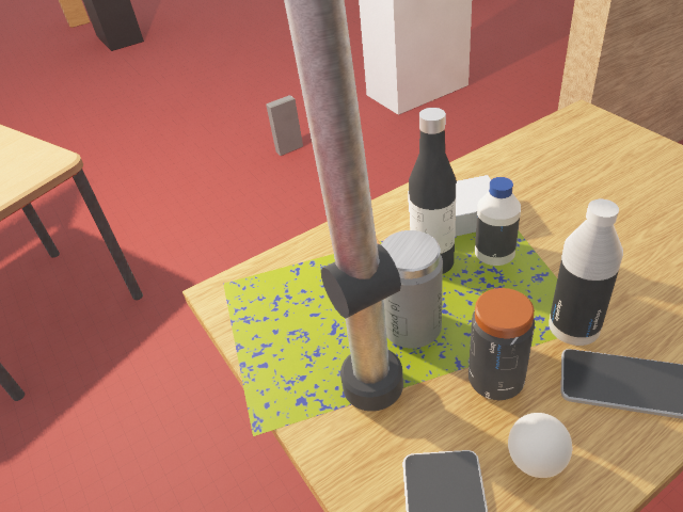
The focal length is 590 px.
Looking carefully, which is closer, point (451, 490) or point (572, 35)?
point (451, 490)

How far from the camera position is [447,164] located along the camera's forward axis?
70.7cm

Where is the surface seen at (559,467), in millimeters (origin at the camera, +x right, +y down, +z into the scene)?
(207, 201, 548)

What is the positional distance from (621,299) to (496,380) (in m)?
0.24

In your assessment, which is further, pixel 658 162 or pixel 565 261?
pixel 658 162

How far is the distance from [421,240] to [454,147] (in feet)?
5.07

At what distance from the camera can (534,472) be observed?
21.75 inches

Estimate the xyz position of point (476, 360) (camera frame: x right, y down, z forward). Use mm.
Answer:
(144, 111, 621)

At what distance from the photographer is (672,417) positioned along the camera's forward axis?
609 mm

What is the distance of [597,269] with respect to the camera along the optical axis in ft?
1.99

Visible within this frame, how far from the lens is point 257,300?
80.7 cm

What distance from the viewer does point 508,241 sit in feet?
2.56

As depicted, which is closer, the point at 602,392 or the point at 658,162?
the point at 602,392

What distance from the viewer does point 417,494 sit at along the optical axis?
0.57 metres

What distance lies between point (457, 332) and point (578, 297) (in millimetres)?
156

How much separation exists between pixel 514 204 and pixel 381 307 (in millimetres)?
282

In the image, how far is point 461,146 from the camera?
2.12m
